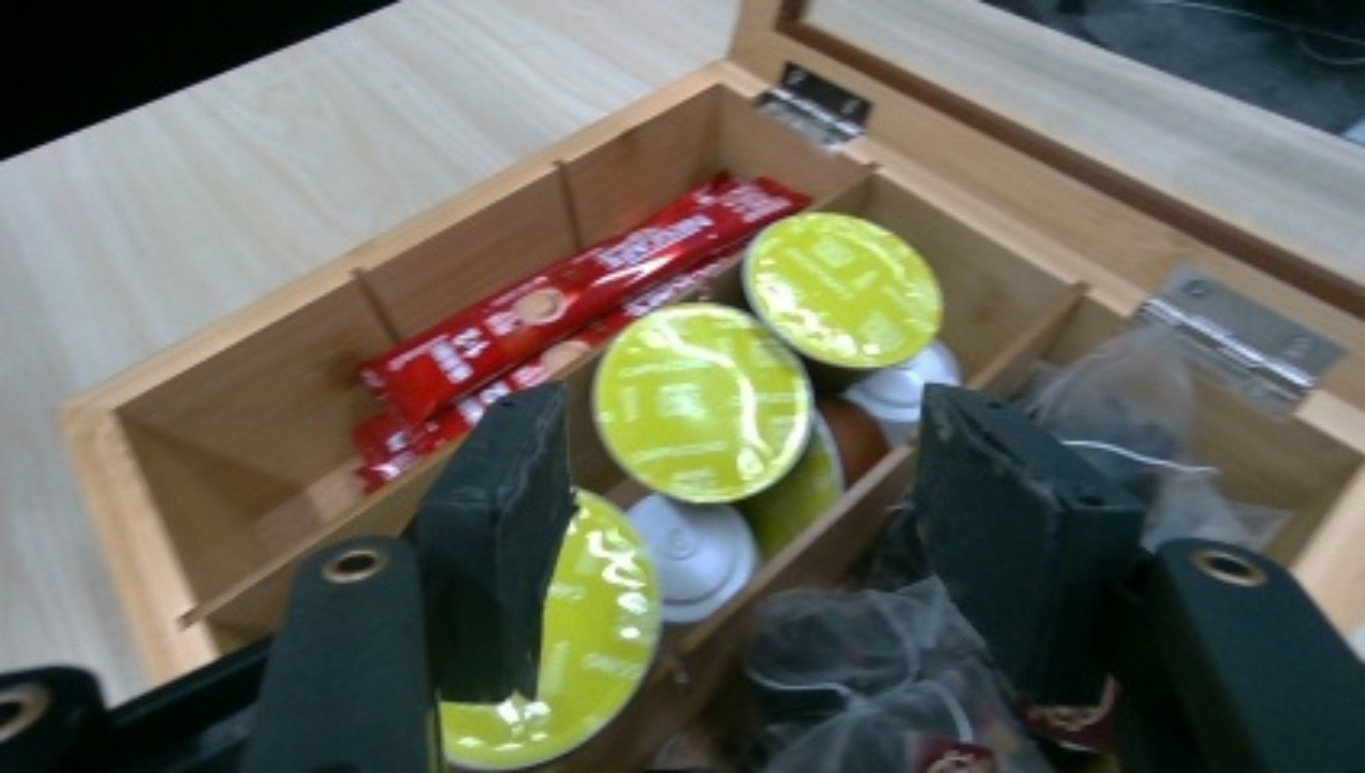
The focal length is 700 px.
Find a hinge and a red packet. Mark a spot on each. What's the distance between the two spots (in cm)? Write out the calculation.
Hinge: pixel (816, 107), depth ~ 23.2 cm
Red packet: pixel (442, 362), depth ~ 19.9 cm
Difference in the image plane ~ 14.2 cm
Depth difference = 23.2 - 19.9 = 3.3 cm
Total distance = sqrt(difference in the image plane**2 + depth difference**2) = sqrt(14.2**2 + 3.3**2) = 14.6 cm
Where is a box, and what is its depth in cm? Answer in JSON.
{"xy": [210, 436], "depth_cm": 19.5}
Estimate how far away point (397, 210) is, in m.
0.327
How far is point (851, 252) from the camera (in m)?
0.192
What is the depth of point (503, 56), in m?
0.403
